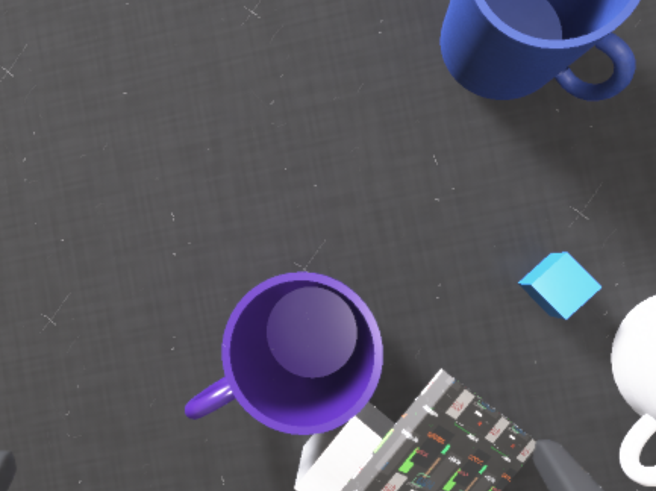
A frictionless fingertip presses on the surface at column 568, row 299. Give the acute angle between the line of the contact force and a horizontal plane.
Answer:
~90°
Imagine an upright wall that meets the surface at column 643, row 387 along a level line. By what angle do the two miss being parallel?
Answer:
~0°
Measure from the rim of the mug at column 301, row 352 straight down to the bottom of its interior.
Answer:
~102 millimeters
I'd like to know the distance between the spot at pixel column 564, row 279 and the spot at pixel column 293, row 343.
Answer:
~174 millimeters
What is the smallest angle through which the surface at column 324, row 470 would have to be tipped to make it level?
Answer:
~0°
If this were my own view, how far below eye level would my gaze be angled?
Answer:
~87°
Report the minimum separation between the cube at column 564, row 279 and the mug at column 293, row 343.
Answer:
~101 millimeters
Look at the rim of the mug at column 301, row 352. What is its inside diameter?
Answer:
~73 millimeters
